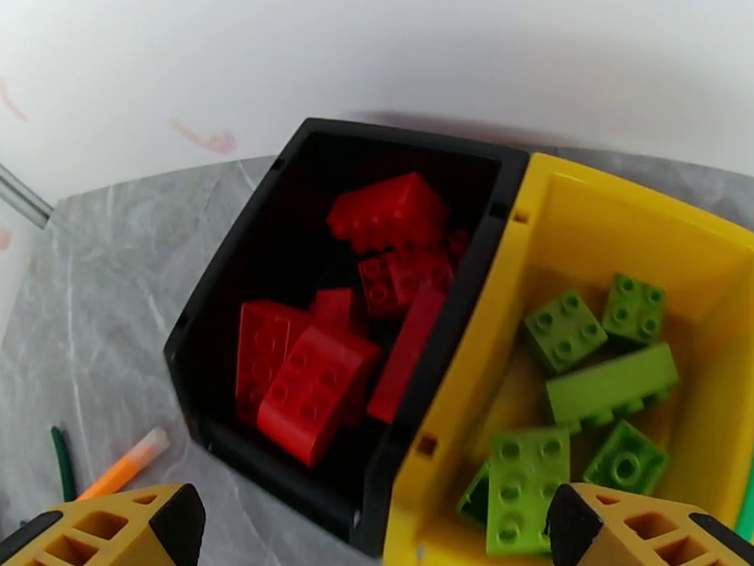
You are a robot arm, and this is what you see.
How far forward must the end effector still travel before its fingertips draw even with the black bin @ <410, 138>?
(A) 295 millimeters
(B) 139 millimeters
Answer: (B) 139 millimeters
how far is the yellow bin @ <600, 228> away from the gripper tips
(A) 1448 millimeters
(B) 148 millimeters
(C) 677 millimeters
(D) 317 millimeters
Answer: (B) 148 millimeters
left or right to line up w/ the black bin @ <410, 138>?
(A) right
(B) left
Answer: (A) right
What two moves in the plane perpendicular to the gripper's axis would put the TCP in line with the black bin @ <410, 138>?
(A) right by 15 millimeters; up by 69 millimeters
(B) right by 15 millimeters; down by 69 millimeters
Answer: (A) right by 15 millimeters; up by 69 millimeters
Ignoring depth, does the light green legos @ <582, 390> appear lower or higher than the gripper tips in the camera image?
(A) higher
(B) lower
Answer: (A) higher
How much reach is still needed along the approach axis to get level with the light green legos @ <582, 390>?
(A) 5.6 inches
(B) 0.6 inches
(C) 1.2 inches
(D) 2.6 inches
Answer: (D) 2.6 inches
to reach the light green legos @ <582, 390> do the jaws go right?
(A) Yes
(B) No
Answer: (A) Yes
